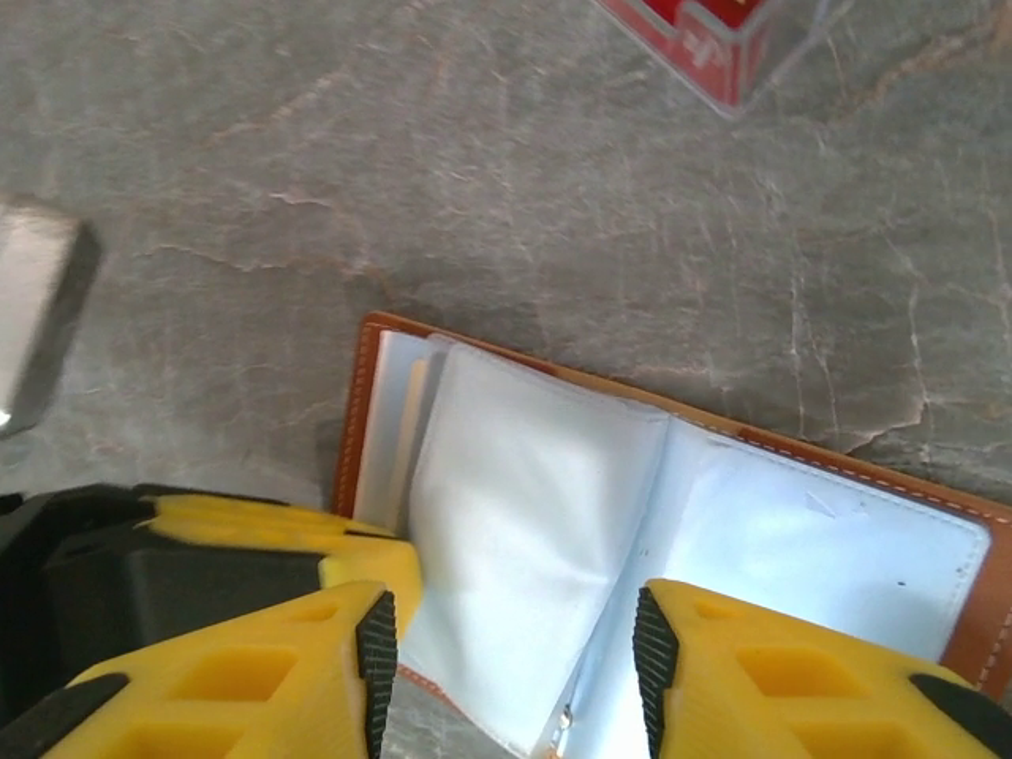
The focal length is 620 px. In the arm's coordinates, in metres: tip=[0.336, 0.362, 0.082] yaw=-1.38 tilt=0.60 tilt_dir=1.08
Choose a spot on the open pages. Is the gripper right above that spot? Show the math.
Open pages: pixel (538, 522)
Spot straight below the gripper: (620, 513)
Error right in the picture ≈ -0.020 m
Error up in the picture ≈ -0.005 m
Picture right, in the arm's axes = (cos(yaw), sin(yaw)) = (cos(-1.38), sin(-1.38)) = (0.190, -0.982)
Picture up, in the arm's axes = (-sin(yaw), cos(yaw)) = (0.982, 0.190)
Move = error right · picture right + error up · picture up = -0.020 · (0.190, -0.982) + (-0.005) · (0.982, 0.190) = (-0.009, 0.019) m
Goal = tip + move = (0.336, 0.362) + (-0.009, 0.019) = (0.327, 0.381) m
Distance to move = √((-0.009)² + 0.019²) = 0.021 m
Lined up (within 0.02 m)? 0.021 ≥ 0.02, so no
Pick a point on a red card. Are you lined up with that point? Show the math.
Red card: pixel (698, 38)
Spot straight below the gripper: (620, 513)
Error right in the picture ≈ 0.013 m
Error up in the picture ≈ 0.101 m
Picture right, in the arm's axes = (cos(yaw), sin(yaw)) = (cos(-1.38), sin(-1.38)) = (0.190, -0.982)
Picture up, in the arm's axes = (-sin(yaw), cos(yaw)) = (0.982, 0.190)
Move = error right · picture right + error up · picture up = 0.013 · (0.190, -0.982) + 0.101 · (0.982, 0.190) = (0.102, 0.006) m
Goal = tip + move = (0.336, 0.362) + (0.102, 0.006) = (0.438, 0.368) m
Distance to move = √(0.102² + 0.006²) = 0.102 m
Lined up (within 0.02 m)? 0.102 ≥ 0.02, so no
